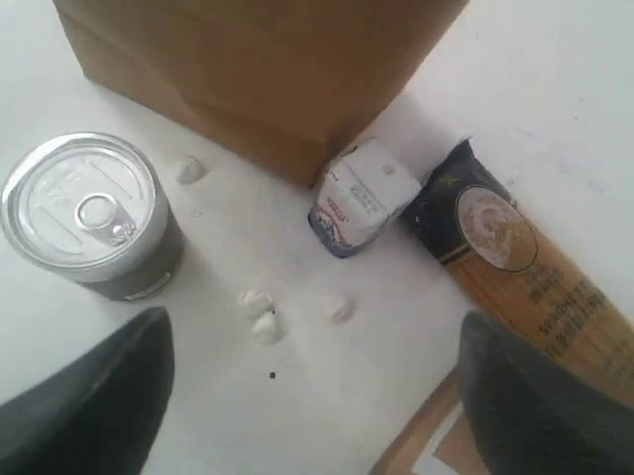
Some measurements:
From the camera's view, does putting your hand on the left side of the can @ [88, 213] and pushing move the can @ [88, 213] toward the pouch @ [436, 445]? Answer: Yes
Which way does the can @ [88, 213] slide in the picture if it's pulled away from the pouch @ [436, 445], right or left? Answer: Left
